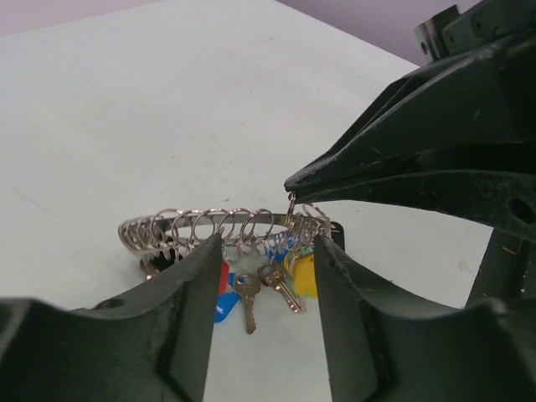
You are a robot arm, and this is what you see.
- How far must you still advance to be level with the small silver key seen at 248,288? I need it in millimeters.
= 41
- fingertips—the blue tag seen at 228,301 distance? I need it in millimeters.
= 140
- To center the gripper on the small silver key seen at 248,288, go left or right?
= left
